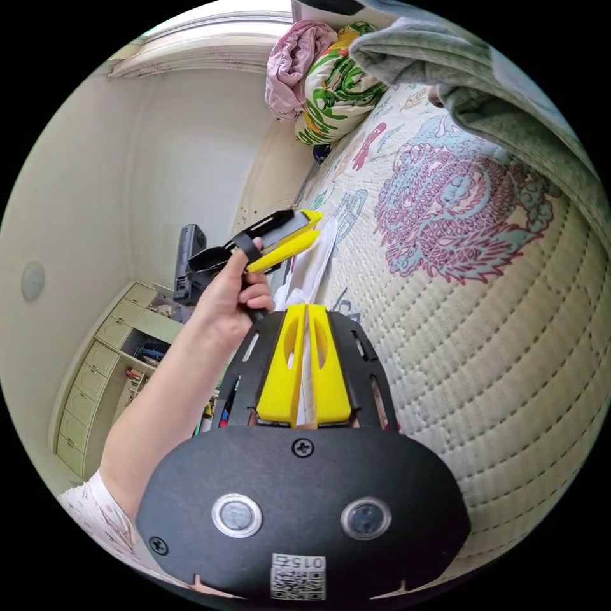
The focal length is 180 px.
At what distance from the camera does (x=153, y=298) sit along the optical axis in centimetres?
339.9

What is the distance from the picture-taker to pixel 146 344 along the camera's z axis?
3.028 meters

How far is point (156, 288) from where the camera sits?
133.38 inches

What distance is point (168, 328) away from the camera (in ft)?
10.911

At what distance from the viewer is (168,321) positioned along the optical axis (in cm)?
341.1

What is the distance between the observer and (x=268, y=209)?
2.292 meters

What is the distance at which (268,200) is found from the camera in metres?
2.179
